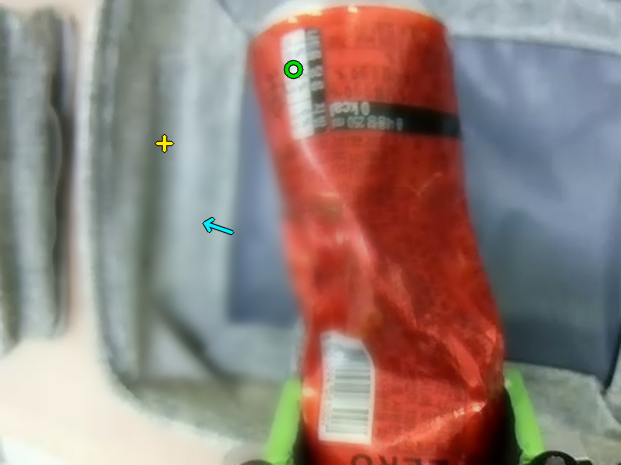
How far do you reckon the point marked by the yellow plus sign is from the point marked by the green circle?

roughly 0.165 meters

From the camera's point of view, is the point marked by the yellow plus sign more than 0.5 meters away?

nope

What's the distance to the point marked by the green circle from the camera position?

0.115 meters.

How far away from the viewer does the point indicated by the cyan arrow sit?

The point indicated by the cyan arrow sits about 0.277 meters away.

